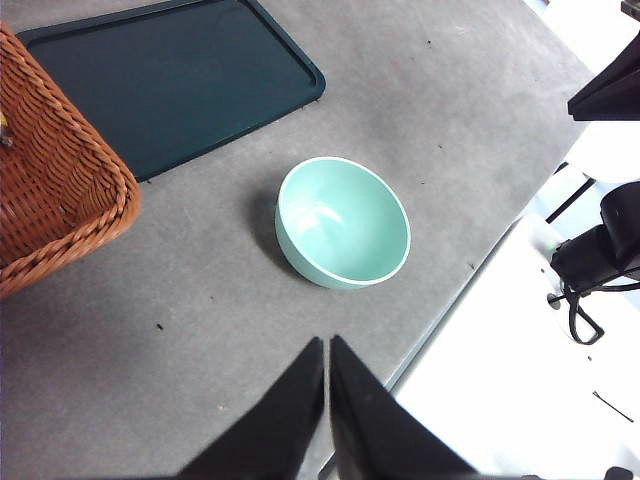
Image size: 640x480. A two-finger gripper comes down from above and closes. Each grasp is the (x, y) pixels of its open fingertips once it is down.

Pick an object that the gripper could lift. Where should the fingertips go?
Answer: [[349, 234], [390, 305]]

